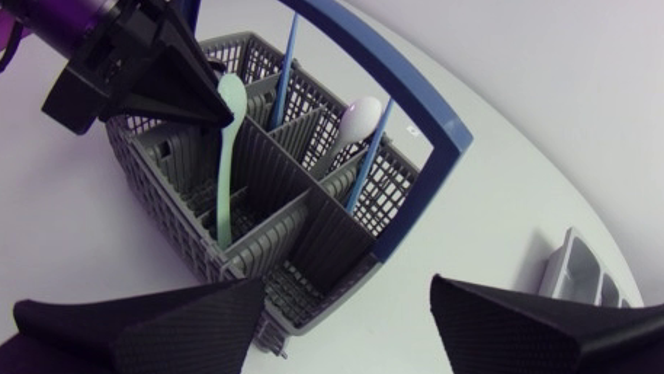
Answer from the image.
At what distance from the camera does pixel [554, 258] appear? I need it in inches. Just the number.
15.0
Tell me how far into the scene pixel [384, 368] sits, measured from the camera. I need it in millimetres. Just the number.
258
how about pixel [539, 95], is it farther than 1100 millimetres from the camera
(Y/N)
N.
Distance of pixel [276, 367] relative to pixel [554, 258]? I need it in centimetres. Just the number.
38.9
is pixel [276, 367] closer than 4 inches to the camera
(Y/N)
N.
